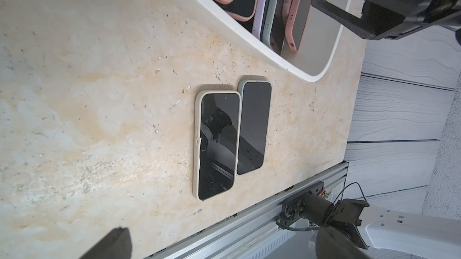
Can u tell how long the white-edged phone at (x=219, y=104) is
A rough figure will do.
approx. 15 centimetres

Looking at this photo, what's the depth of the white-edged phone at (x=219, y=104)? A rough figure will do.
approx. 28 centimetres

